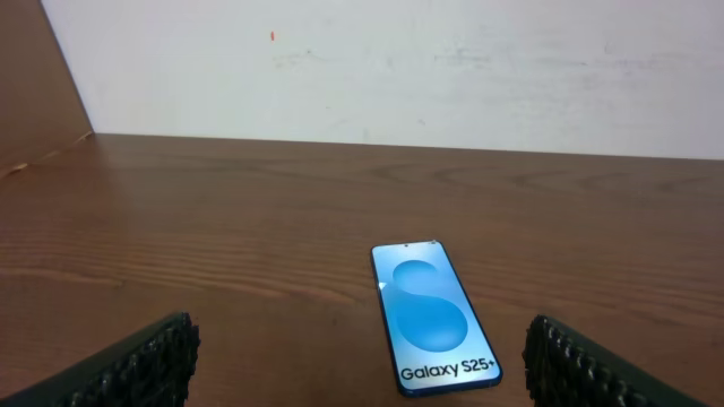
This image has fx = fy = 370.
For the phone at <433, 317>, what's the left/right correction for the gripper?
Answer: 56 mm to the right.
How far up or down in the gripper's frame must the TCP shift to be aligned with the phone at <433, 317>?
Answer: 140 mm down.
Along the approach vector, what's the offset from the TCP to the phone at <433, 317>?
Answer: ~155 mm.
